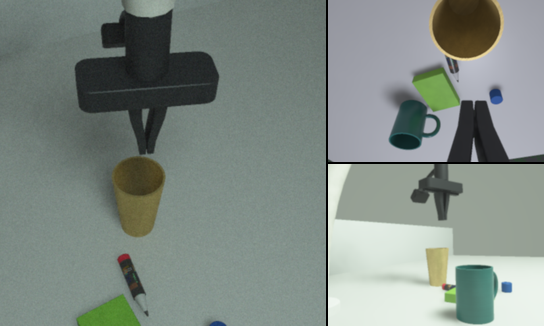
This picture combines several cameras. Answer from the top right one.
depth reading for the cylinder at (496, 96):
0.333m
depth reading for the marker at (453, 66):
0.307m
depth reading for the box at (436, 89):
0.343m
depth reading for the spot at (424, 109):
0.394m
